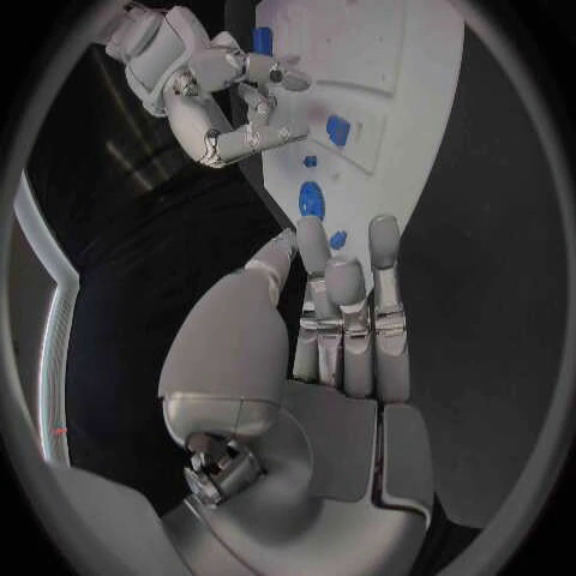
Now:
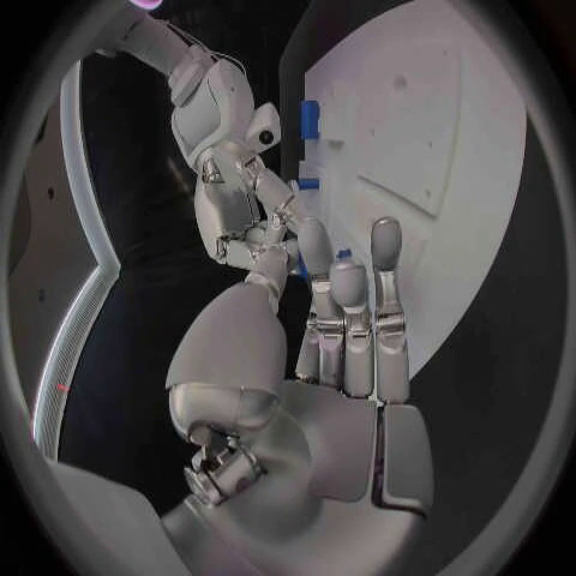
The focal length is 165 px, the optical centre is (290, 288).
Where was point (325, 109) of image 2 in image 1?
[279, 32]
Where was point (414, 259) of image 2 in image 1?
[377, 135]
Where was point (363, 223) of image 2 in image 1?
[325, 122]
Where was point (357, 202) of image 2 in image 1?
[317, 105]
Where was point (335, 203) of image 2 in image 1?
[295, 115]
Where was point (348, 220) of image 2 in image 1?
[310, 125]
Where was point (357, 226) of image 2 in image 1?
[319, 127]
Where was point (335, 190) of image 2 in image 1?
[294, 103]
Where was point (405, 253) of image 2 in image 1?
[368, 132]
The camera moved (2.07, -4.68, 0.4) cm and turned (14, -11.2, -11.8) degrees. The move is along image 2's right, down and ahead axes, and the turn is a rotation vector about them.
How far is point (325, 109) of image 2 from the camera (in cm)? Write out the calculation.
In image 1: (279, 32)
Lens distortion: too large to triangulate
Depth: about 19.1 cm
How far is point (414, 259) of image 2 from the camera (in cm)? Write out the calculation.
In image 1: (377, 135)
Lens distortion: too large to triangulate
Depth: about 11.6 cm
